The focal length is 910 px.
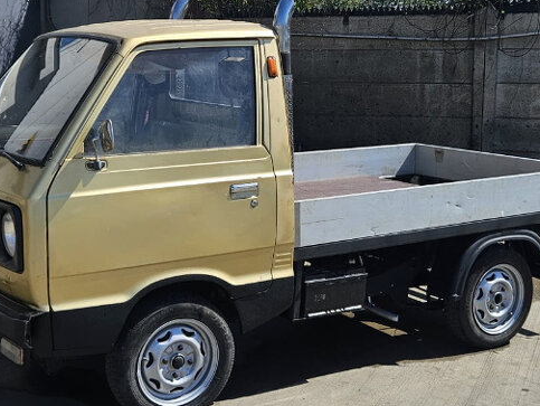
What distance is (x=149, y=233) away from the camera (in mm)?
4564

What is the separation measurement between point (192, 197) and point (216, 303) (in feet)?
2.20

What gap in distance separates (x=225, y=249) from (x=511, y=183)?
218 cm

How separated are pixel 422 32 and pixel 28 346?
22.3ft

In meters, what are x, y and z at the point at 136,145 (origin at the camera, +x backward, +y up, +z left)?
(-4.60, 0.29, 0.67)

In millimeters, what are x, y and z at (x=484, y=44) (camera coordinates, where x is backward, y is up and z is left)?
(-9715, 1697, -2294)

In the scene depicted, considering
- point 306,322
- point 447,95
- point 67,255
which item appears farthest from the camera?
point 447,95

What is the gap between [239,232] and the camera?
4856 mm

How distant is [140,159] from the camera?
15.0 feet

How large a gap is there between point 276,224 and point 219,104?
2.36ft

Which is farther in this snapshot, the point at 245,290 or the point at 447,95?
the point at 447,95

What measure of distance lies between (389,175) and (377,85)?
2934 mm

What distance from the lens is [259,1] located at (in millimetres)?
11017

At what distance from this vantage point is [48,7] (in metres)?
12.4

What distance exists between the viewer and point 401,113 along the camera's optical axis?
33.4 feet

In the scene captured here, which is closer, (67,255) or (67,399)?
(67,255)

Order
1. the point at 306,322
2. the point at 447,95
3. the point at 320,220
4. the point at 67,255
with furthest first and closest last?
the point at 447,95
the point at 306,322
the point at 320,220
the point at 67,255

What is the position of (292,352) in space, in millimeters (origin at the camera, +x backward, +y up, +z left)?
(-6105, -1005, -150)

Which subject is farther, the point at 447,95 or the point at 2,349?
the point at 447,95

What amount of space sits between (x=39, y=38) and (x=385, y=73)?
5.44 meters

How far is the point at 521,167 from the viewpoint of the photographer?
6.72 metres

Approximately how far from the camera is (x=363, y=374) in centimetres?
572

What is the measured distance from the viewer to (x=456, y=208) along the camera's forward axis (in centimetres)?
574
